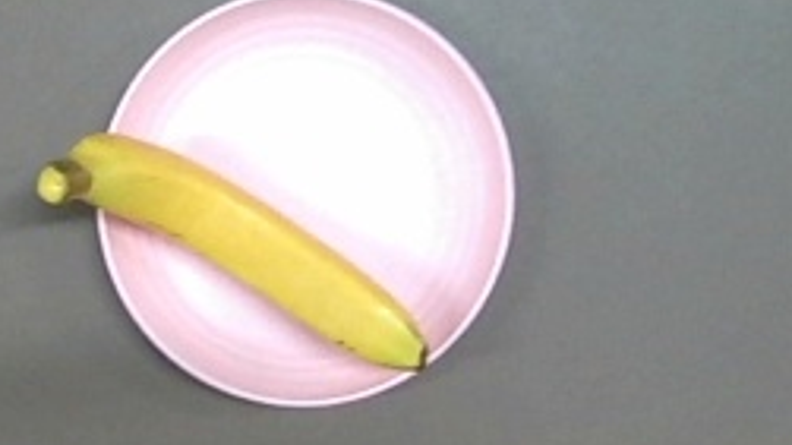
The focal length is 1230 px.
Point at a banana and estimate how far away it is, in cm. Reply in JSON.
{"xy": [143, 181], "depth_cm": 54.2}
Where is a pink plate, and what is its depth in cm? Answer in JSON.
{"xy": [332, 102], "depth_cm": 58.2}
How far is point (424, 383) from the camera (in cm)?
61.7
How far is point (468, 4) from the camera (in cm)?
58.1
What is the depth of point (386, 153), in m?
0.59
